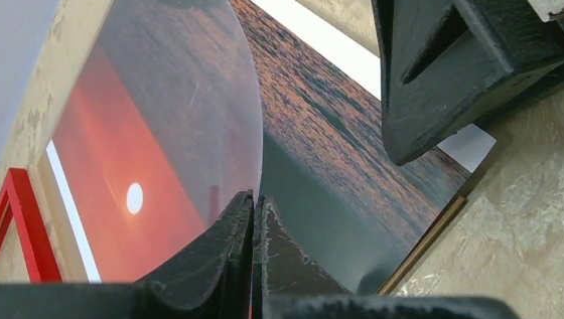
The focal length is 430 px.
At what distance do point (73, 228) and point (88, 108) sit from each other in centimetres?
12.4

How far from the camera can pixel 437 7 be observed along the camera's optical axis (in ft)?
0.41

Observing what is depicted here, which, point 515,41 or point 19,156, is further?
point 19,156

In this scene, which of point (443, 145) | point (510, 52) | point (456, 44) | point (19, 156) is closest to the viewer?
point (510, 52)

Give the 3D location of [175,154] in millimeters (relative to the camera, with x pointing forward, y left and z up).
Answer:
(324, 80, 4)

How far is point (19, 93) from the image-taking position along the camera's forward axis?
2.075 ft

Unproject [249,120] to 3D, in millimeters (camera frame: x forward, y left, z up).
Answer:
(272, 21, 25)

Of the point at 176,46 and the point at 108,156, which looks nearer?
the point at 176,46

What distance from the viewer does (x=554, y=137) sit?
0.530ft

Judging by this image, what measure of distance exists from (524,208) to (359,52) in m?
0.11

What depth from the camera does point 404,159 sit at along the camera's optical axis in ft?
0.54

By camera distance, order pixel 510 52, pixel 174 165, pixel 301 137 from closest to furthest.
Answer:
pixel 510 52, pixel 301 137, pixel 174 165

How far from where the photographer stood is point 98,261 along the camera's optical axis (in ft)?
1.26

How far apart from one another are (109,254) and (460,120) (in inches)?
12.82

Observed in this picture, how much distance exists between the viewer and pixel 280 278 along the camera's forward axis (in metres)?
0.08

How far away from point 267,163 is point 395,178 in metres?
0.08

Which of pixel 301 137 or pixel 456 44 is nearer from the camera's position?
pixel 456 44

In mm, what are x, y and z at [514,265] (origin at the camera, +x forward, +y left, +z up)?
(167, -88, -40)

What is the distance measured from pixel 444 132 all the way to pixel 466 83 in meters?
0.02

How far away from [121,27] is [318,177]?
0.966 feet

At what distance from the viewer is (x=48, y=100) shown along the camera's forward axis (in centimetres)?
54.0

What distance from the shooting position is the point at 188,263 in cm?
8.8

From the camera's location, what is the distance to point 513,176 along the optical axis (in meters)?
0.17
